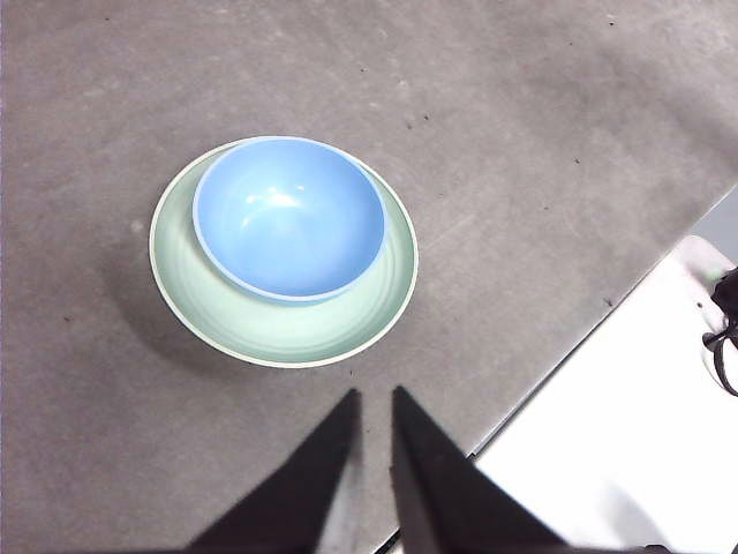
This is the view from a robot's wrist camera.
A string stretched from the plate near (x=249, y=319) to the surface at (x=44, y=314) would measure 13.5 cm.
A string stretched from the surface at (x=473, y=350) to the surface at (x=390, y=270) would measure 9.3 cm.
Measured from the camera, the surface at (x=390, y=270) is 41.8 cm away.
